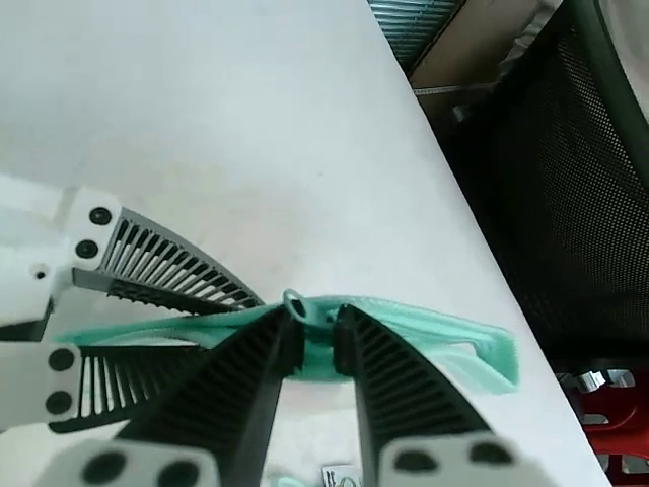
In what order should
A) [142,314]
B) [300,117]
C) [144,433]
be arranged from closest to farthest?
1. [144,433]
2. [142,314]
3. [300,117]

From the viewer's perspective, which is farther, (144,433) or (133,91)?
(133,91)

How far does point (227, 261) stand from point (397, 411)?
0.27 meters

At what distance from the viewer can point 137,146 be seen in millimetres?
342

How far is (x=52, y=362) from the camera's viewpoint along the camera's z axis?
0.13 meters

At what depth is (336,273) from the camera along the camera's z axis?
0.39 m

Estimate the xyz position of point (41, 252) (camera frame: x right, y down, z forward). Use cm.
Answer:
(-7.8, 0.5, 13.1)

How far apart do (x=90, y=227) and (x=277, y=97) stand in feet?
1.01

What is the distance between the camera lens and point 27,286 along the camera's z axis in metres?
0.13

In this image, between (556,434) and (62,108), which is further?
(556,434)

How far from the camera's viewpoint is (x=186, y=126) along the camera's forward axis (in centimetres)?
36.7

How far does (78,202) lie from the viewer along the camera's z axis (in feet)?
0.46

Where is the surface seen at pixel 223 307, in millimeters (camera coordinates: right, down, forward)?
(-37, 28, 181)

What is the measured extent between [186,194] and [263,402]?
0.27 metres

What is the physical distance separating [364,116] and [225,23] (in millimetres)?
156

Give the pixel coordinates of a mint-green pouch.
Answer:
[436, 340]

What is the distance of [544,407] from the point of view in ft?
1.52

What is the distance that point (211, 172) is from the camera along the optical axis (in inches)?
14.37
